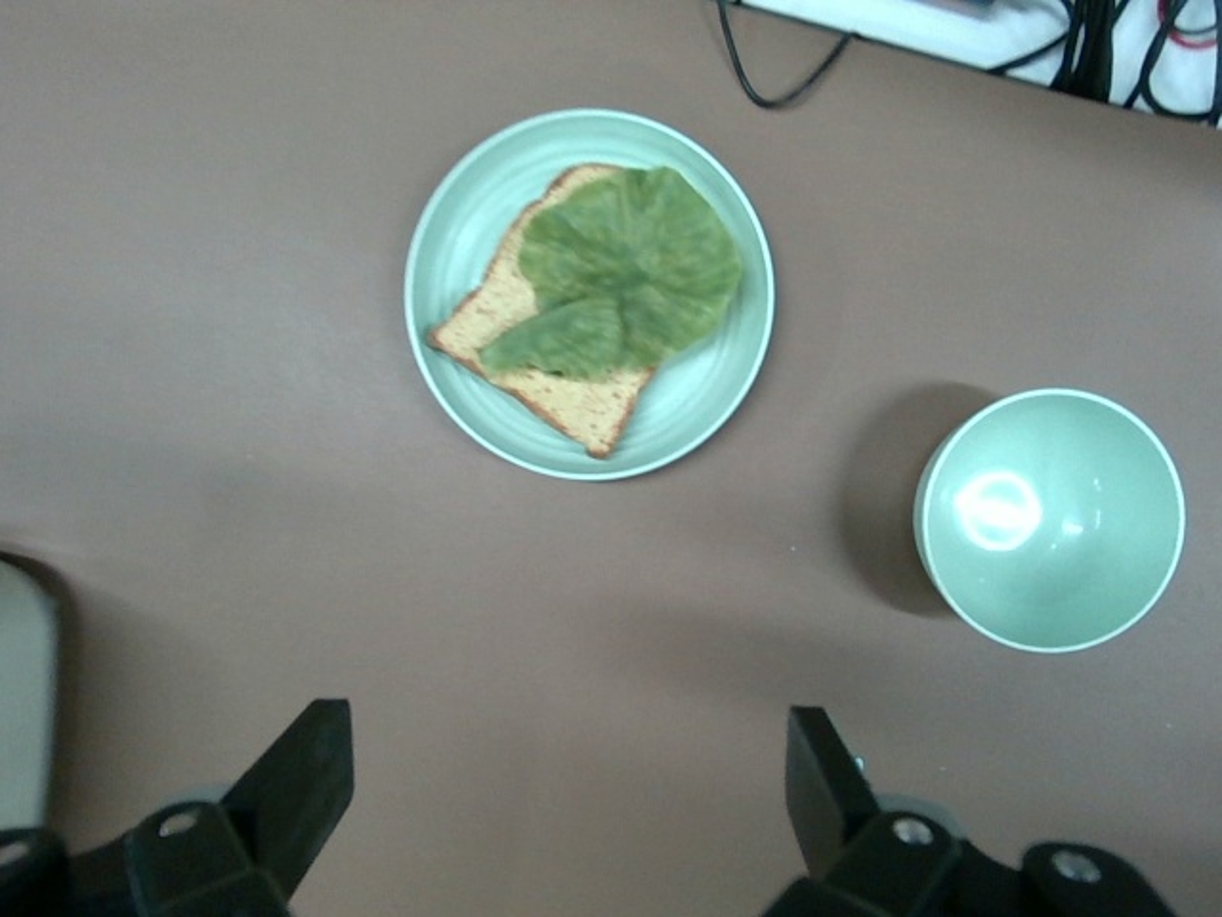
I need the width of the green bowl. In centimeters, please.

13.1cm.

